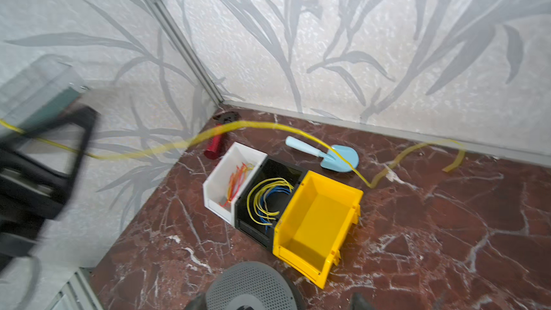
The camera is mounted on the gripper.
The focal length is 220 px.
1. Is the grey spool in the direction the gripper goes when it moves right in the camera image?
No
2. If the gripper must move toward the grey spool, should it shift right or left in this view?
Left
